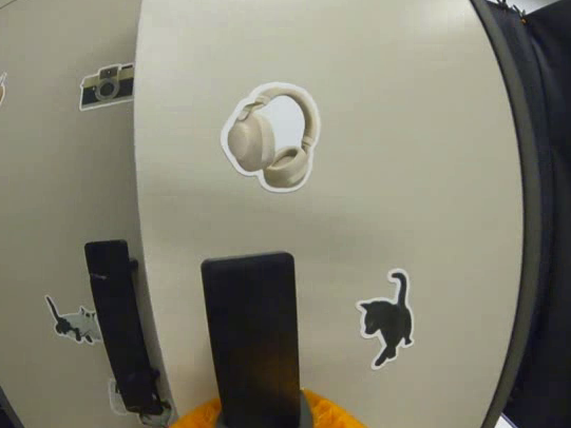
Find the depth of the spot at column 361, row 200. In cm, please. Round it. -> 14 cm.
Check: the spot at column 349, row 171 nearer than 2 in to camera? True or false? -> False.
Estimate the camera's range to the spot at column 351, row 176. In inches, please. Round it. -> 5 in.
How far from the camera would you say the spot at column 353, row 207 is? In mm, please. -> 137 mm.
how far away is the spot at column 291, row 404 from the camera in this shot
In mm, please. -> 104 mm.
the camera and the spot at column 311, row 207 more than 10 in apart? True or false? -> False.
